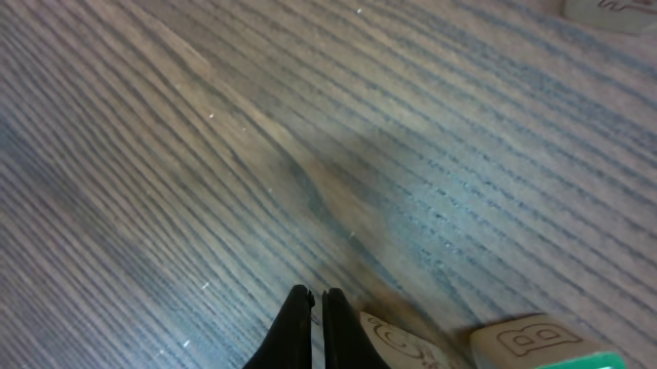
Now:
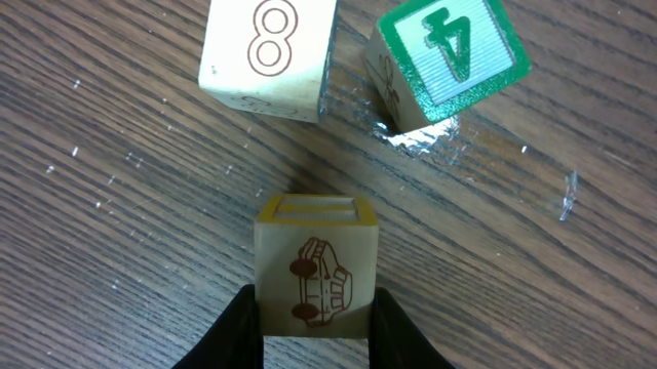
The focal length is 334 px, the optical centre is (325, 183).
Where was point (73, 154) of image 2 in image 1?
[183, 345]
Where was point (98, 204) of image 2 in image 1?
out of view
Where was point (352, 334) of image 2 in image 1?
moved
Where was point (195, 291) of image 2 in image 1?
out of view
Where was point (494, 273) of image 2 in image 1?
out of view
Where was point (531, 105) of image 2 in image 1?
out of view
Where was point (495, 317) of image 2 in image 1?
out of view
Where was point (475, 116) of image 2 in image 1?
out of view
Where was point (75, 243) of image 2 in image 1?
out of view
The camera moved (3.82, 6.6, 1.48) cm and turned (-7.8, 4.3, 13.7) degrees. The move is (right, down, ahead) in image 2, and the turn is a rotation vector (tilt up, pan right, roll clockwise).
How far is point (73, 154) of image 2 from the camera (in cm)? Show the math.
In image 1: (183, 345)
Lens distortion: small
With the camera's turn undone = (183, 345) rotated by (7.8, -4.3, -13.7) degrees = (199, 327)
Parallax in y = 327 - 154 = 173 px
Pixels from centre = 327 - 183 = 144 px
Depth = (focal length * move down - pixels from centre * move ahead) / parallax = (334 * 6.6 - 144 * 1.48) / 173 = (2204.4 - 213.12) / 173 = 1991.28 / 173 = 11.5 cm
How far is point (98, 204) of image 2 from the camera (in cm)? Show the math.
In image 1: out of view, so can't triangulate
Estimated depth ~ 11.5 cm
